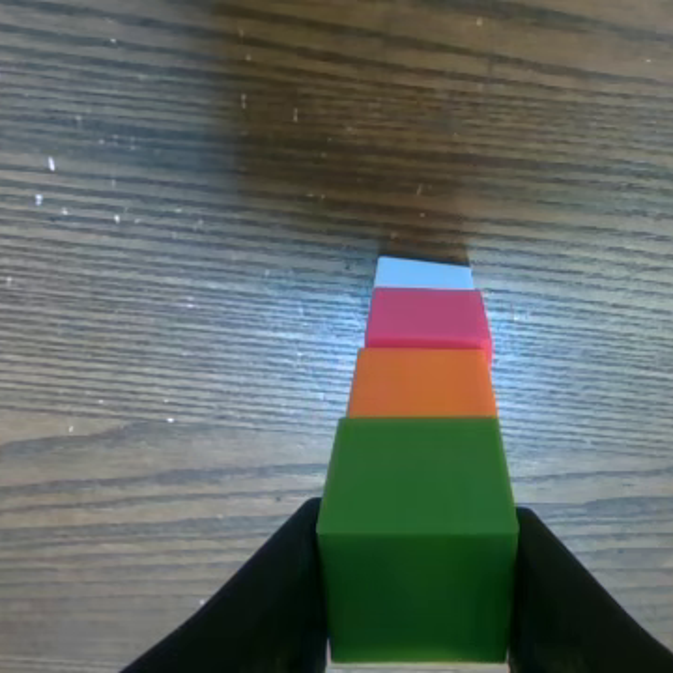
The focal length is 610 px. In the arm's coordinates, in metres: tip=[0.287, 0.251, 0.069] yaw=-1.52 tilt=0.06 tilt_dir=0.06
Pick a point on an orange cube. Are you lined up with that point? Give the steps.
Orange cube: pixel (421, 382)
Going straight down, the gripper lands at: (416, 530)
Offset right in the image ≈ 0.000 m
Offset up in the image ≈ 0.019 m
Image right, in the arm's axes = (cos(yaw), sin(yaw)) = (cos(-1.52), sin(-1.52)) = (0.051, -0.999)
Image up, in the arm's axes = (-sin(yaw), cos(yaw)) = (0.999, 0.051)
Move = offset right · image right + offset up · image up = 0.000 · (0.051, -0.999) + 0.019 · (0.999, 0.051) = (0.019, 0.001) m
Goal = tip + move = (0.287, 0.251) + (0.019, 0.001) = (0.306, 0.252) m
Distance to move = √(0.019² + 0.001²) = 0.019 m
Lined up (within 0.02 m)? 0.019 < 0.02, so yes
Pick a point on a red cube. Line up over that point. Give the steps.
Red cube: pixel (427, 320)
Going straight down, the gripper lands at: (416, 530)
Offset right in the image ≈ 0.001 m
Offset up in the image ≈ 0.021 m
Image right, in the arm's axes = (cos(yaw), sin(yaw)) = (cos(-1.52), sin(-1.52)) = (0.051, -0.999)
Image up, in the arm's axes = (-sin(yaw), cos(yaw)) = (0.999, 0.051)
Move = offset right · image right + offset up · image up = 0.001 · (0.051, -0.999) + 0.021 · (0.999, 0.051) = (0.021, 0.000) m
Goal = tip + move = (0.287, 0.251) + (0.021, 0.000) = (0.308, 0.251) m
Distance to move = √(0.021² + 0.000²) = 0.021 m
Lined up before the move (within 0.02 m)? 0.021 ≥ 0.02, so no
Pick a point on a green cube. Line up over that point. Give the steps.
Green cube: pixel (417, 490)
Going straight down, the gripper lands at: (416, 530)
Offset right in the image ≈ 0.000 m
Offset up in the image ≈ 0.017 m
Image right, in the arm's axes = (cos(yaw), sin(yaw)) = (cos(-1.52), sin(-1.52)) = (0.051, -0.999)
Image up, in the arm's axes = (-sin(yaw), cos(yaw)) = (0.999, 0.051)
Move = offset right · image right + offset up · image up = 0.000 · (0.051, -0.999) + 0.017 · (0.999, 0.051) = (0.017, 0.001) m
Goal = tip + move = (0.287, 0.251) + (0.017, 0.001) = (0.304, 0.252) m
Distance to move = √(0.017² + 0.001²) = 0.017 m
Lined up before the move (within 0.02 m)? 0.017 < 0.02, so yes
